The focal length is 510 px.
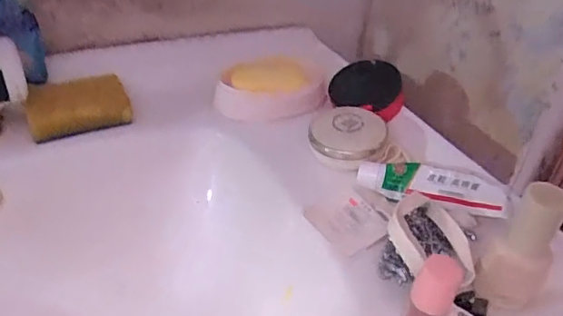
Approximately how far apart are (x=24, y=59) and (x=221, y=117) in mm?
188

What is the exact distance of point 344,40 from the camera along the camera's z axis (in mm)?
753

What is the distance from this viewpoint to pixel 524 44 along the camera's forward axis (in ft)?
1.489

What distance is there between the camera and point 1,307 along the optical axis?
0.448m

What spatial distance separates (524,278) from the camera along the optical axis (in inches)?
13.20

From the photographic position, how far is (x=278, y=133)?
49.6cm

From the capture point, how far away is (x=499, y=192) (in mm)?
408

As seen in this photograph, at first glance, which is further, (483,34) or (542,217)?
(483,34)

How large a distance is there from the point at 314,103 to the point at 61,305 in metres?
0.307

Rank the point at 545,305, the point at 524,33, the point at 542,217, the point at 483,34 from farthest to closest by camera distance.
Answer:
1. the point at 483,34
2. the point at 524,33
3. the point at 545,305
4. the point at 542,217

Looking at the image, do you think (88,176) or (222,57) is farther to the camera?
(222,57)

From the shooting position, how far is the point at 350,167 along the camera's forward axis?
45.2cm

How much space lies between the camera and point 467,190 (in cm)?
41.5

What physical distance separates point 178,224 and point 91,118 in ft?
0.423

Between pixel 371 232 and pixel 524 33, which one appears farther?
pixel 524 33

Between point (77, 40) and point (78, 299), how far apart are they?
10.30 inches

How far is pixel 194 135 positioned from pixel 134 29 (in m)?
0.147

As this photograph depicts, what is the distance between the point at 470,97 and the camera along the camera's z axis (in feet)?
1.749

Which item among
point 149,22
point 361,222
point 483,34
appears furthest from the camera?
point 149,22

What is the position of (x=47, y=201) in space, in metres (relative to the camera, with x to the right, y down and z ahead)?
(-0.216, 0.040, 0.469)

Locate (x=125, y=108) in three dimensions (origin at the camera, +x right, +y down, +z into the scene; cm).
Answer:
(-15.0, -4.8, 48.7)

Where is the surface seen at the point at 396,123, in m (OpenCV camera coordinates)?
(0.112, -0.034, 0.494)

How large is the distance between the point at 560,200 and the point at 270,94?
280 millimetres
